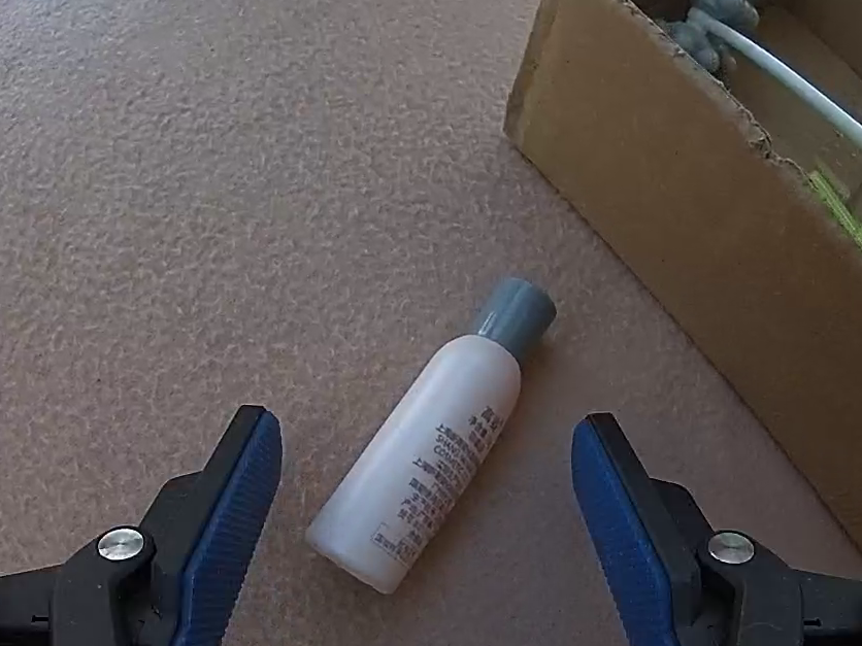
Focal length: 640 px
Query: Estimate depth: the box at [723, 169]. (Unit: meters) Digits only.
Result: 0.11
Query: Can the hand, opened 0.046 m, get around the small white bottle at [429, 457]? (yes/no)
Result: yes
